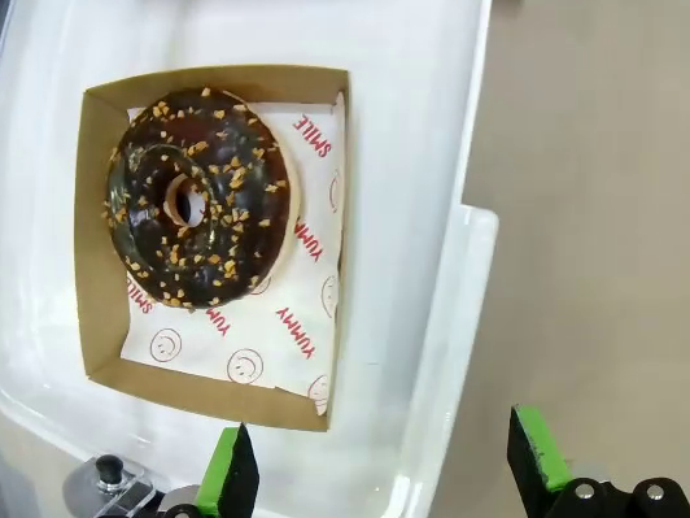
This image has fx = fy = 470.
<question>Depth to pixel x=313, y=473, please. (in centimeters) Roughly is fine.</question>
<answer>Approximately 22 centimetres.</answer>
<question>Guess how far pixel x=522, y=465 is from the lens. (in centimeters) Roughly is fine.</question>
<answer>Approximately 11 centimetres.</answer>
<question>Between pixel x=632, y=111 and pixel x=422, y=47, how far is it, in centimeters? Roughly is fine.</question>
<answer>Approximately 10 centimetres.</answer>
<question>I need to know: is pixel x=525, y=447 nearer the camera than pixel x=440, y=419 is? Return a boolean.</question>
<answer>True</answer>
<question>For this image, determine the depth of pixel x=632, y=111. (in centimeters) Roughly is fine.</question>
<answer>Approximately 17 centimetres.</answer>
